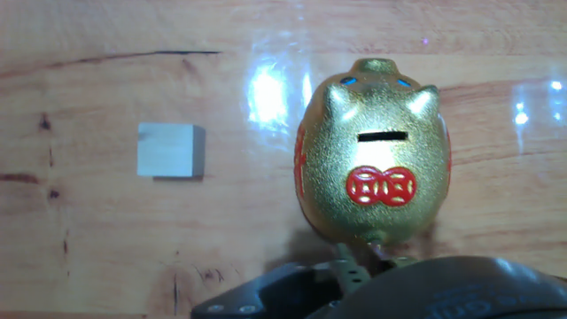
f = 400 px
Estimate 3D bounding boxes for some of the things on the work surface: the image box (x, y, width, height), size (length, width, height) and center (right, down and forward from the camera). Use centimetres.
1. gold piggy bank: [294, 58, 157, 187]; [14.8, 11.8, 12.4]; [7.1, -1.0, 35.2] cm
2. white cube block: [137, 122, 68, 55]; [5.5, 4.9, 4.9]; [-10.6, -0.9, 39.5] cm

